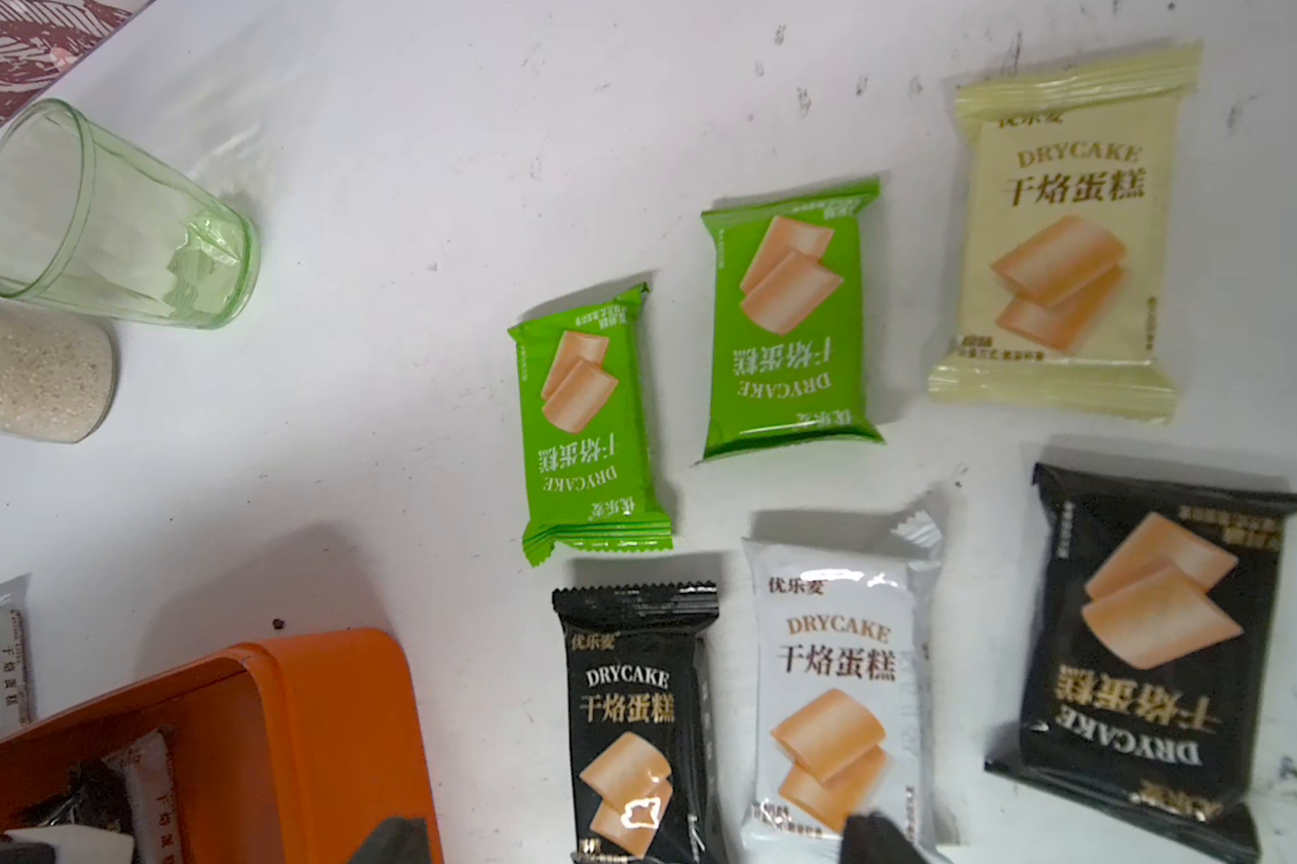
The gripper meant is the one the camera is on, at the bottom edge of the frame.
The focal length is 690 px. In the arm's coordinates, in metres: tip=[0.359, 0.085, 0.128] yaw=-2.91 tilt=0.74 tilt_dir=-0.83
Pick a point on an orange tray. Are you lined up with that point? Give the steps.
Orange tray: at (292, 722)
Spot straight below the gripper: (781, 719)
Offset right in the image ≈ -0.139 m
Offset up in the image ≈ -0.006 m
Image right, in the arm's axes = (cos(yaw), sin(yaw)) = (cos(-2.91), sin(-2.91)) = (-0.973, -0.230)
Image up, in the arm's axes = (-sin(yaw), cos(yaw)) = (0.230, -0.973)
Move = offset right × image right + offset up × image up = -0.139 × (-0.973, -0.230) + (-0.006) × (0.230, -0.973) = (0.134, 0.038) m
Target = tip + move = (0.359, 0.085) + (0.134, 0.038) = (0.493, 0.123) m
Length of the move = √(0.134² + 0.038²) = 0.139 m
Lined up (within 0.02 m)? 0.139 ≥ 0.02, so no
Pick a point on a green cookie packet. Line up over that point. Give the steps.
Green cookie packet: at (594, 504)
Spot straight below the gripper: (781, 719)
Offset right in the image ≈ -0.058 m
Offset up in the image ≈ 0.057 m
Image right, in the arm's axes = (cos(yaw), sin(yaw)) = (cos(-2.91), sin(-2.91)) = (-0.973, -0.230)
Image up, in the arm's axes = (-sin(yaw), cos(yaw)) = (0.230, -0.973)
Move = offset right × image right + offset up × image up = -0.058 × (-0.973, -0.230) + 0.057 × (0.230, -0.973) = (0.070, -0.042) m
Target = tip + move = (0.359, 0.085) + (0.070, -0.042) = (0.429, 0.043) m
Length of the move = √(0.070² + (-0.042)²) = 0.082 m
Lined up already (within 0.02 m)? 0.082 ≥ 0.02, so no
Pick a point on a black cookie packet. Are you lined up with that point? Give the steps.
Black cookie packet: at (1141, 697)
Spot straight below the gripper: (781, 719)
Offset right in the image ≈ 0.083 m
Offset up in the image ≈ 0.011 m
Image right, in the arm's axes = (cos(yaw), sin(yaw)) = (cos(-2.91), sin(-2.91)) = (-0.973, -0.230)
Image up, in the arm's axes = (-sin(yaw), cos(yaw)) = (0.230, -0.973)
Move = offset right × image right + offset up × image up = 0.083 × (-0.973, -0.230) + 0.011 × (0.230, -0.973) = (-0.078, -0.030) m
Target = tip + move = (0.359, 0.085) + (-0.078, -0.030) = (0.281, 0.055) m
Length of the move = √((-0.078)² + (-0.030)²) = 0.084 m
Lined up (within 0.02 m)? 0.084 ≥ 0.02, so no
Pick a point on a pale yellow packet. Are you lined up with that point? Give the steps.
Pale yellow packet: at (1072, 132)
Spot straight below the gripper: (781, 719)
Offset right in the image ≈ 0.080 m
Offset up in the image ≈ 0.142 m
Image right, in the arm's axes = (cos(yaw), sin(yaw)) = (cos(-2.91), sin(-2.91)) = (-0.973, -0.230)
Image up, in the arm's axes = (-sin(yaw), cos(yaw)) = (0.230, -0.973)
Move = offset right × image right + offset up × image up = 0.080 × (-0.973, -0.230) + 0.142 × (0.230, -0.973) = (-0.045, -0.157) m
Target = tip + move = (0.359, 0.085) + (-0.045, -0.157) = (0.314, -0.072) m
Length of the move = √((-0.045)² + (-0.157)²) = 0.163 m
Lined up (within 0.02 m)? 0.163 ≥ 0.02, so no
